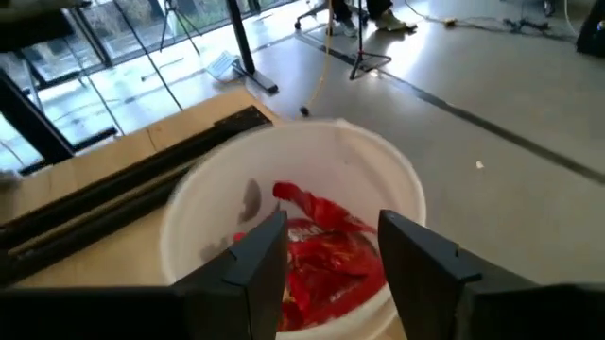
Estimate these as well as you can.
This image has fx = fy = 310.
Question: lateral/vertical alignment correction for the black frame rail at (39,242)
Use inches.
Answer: Left: 11.1 inches, down: 4.7 inches

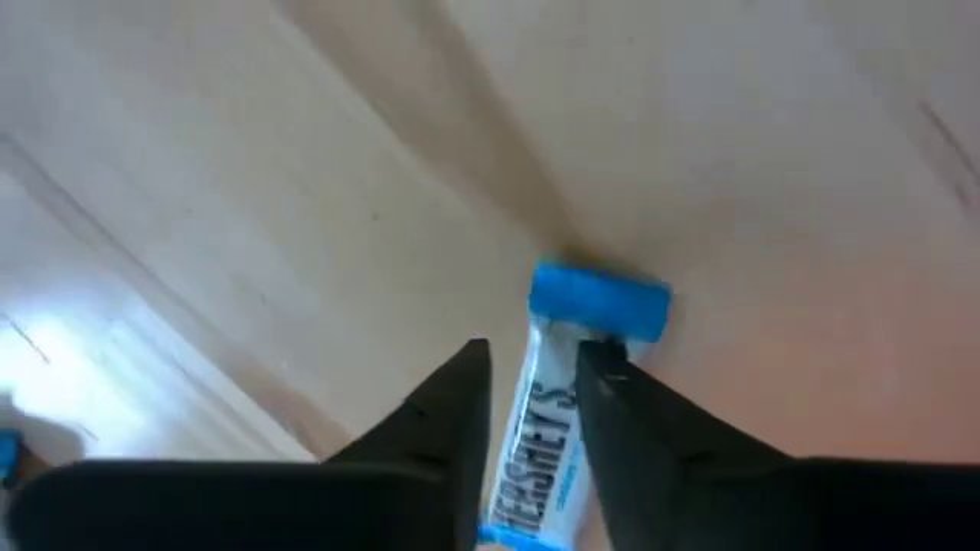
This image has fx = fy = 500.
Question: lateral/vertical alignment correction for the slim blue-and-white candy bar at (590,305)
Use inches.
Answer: Right: 0.4 inches, up: 0.5 inches

